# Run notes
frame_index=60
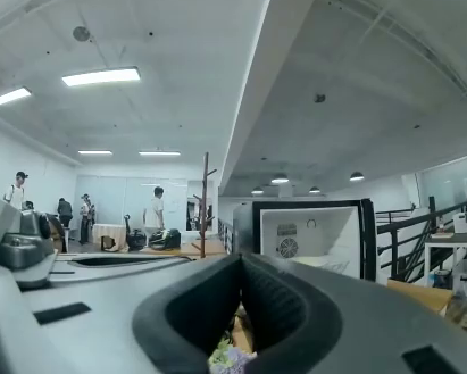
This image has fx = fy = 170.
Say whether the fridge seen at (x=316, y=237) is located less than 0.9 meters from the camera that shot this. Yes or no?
yes

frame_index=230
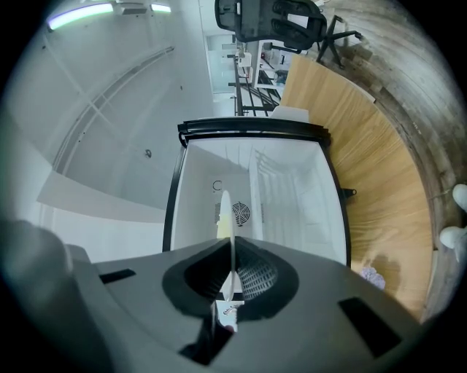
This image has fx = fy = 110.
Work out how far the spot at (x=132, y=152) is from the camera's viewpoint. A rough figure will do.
1.9 meters

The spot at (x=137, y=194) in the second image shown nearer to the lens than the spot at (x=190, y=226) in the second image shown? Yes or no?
no

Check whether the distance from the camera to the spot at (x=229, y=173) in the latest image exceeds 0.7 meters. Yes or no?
no

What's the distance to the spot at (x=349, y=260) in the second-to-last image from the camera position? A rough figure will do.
0.5 meters

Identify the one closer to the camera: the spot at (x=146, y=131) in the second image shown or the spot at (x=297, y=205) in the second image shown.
the spot at (x=297, y=205) in the second image shown

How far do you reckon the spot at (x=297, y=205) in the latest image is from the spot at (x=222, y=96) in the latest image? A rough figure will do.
5.9 meters

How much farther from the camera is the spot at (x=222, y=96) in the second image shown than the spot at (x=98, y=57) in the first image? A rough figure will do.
2.5 meters

